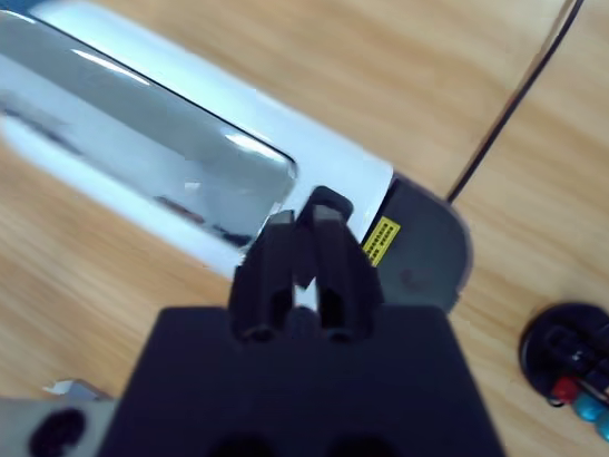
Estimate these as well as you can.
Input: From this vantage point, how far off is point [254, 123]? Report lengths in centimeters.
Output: Looks like 15.5 centimeters.
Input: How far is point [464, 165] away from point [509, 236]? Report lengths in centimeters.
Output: About 9.0 centimeters apart.
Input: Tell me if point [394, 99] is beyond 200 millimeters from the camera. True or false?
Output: True
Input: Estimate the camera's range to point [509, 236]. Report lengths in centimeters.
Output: 35.4 centimeters or so.
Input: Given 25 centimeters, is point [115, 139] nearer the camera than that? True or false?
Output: True
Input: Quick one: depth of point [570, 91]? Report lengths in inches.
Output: I'd estimate 13.2 inches.
